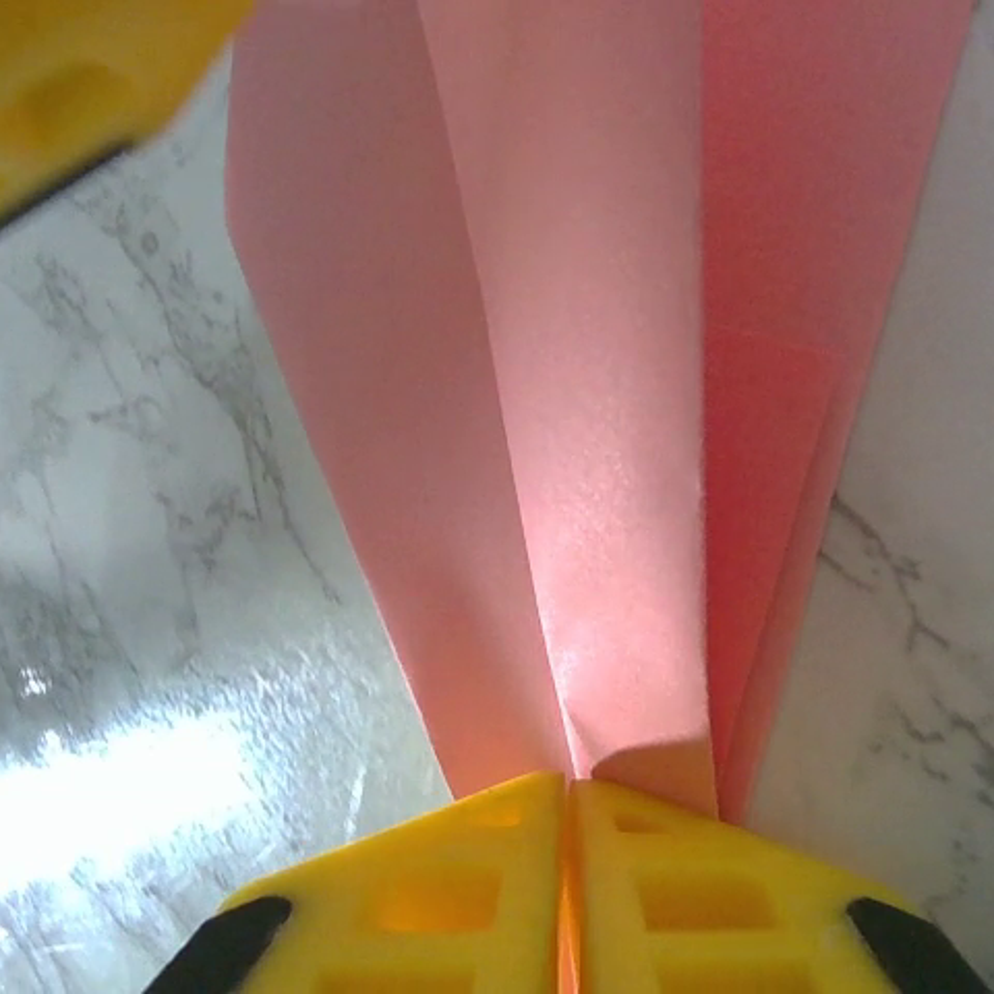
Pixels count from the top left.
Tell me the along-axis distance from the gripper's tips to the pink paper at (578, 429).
11 mm more.

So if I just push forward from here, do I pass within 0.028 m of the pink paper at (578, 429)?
no

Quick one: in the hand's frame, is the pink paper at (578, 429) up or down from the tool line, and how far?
It's 43 mm up in the gripper's frame.

